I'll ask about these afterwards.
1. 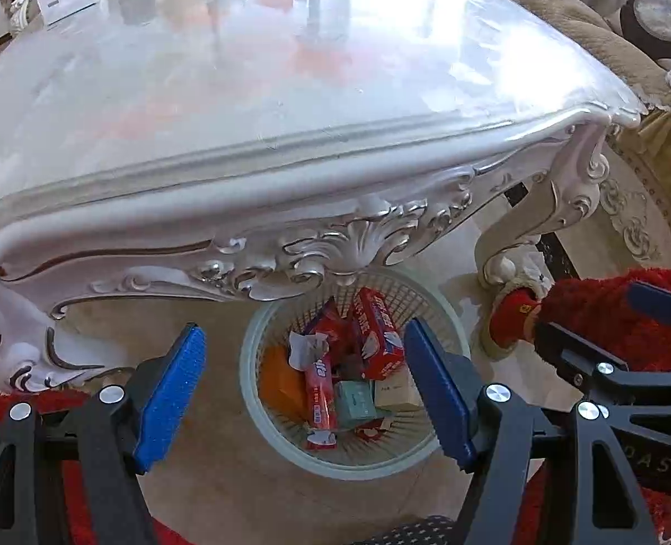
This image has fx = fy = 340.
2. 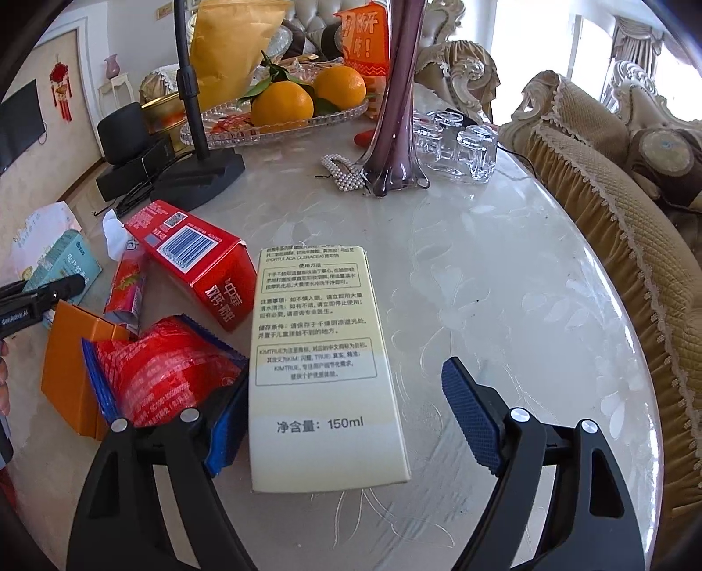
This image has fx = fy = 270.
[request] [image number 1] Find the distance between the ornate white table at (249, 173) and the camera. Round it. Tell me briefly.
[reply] 14 centimetres from the camera.
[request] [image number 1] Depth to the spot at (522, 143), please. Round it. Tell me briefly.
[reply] The spot at (522, 143) sits about 19 centimetres away.
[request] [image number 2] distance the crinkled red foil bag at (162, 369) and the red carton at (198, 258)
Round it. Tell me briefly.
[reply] Close to 5 centimetres.
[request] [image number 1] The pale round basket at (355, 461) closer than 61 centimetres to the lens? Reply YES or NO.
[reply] YES
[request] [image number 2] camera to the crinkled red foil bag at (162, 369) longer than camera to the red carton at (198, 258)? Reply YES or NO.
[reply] NO
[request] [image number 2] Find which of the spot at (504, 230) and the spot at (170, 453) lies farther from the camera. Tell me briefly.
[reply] The more distant is the spot at (504, 230).
